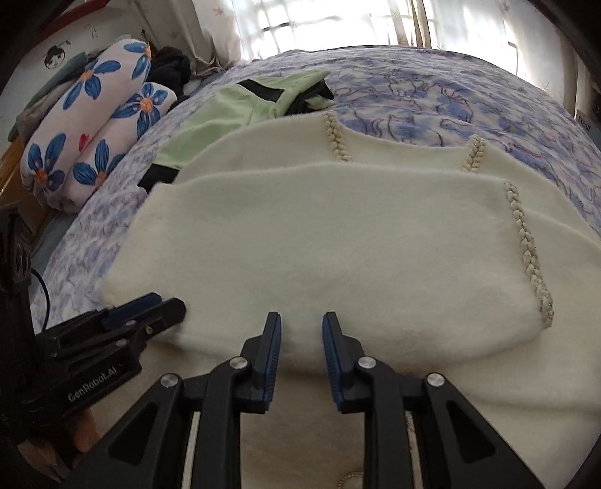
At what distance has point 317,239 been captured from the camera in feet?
0.508

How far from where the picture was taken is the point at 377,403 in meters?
0.058

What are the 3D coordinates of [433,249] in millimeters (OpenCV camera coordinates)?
(84, -6, 130)

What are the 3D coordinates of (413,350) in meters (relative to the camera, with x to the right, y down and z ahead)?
(0.060, 0.048, 0.105)

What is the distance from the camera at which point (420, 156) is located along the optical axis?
0.201 m

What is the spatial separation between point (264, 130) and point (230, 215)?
0.115 meters

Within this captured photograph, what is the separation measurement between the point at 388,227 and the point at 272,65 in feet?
2.817

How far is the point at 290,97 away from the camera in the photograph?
0.254 m

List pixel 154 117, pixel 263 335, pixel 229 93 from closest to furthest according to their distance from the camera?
pixel 263 335 → pixel 229 93 → pixel 154 117

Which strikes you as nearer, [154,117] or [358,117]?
[358,117]

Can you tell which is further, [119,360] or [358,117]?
[358,117]

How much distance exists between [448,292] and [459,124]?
0.285 metres

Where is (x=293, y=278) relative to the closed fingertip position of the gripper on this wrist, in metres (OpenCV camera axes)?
(-0.006, -0.025, 0.015)

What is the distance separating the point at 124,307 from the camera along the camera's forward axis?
137mm

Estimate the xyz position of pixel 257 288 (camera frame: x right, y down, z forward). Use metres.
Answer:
(-0.029, 0.019, 0.149)

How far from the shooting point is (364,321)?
0.120m

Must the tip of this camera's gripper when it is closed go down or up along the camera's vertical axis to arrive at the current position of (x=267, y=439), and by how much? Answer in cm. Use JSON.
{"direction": "down", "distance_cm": 6.7}

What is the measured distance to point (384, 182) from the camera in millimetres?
165

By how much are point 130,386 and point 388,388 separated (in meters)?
0.215

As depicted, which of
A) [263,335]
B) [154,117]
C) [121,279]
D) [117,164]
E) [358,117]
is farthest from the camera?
[154,117]

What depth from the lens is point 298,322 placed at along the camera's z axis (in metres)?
0.130

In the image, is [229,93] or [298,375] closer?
[298,375]

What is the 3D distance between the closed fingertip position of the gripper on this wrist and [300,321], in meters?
0.002

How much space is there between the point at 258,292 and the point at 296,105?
248mm

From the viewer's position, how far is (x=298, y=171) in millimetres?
192

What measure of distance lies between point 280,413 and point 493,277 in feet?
0.505

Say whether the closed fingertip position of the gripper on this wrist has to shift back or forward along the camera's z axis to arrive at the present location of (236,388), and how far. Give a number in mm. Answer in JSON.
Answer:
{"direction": "back", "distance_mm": 61}
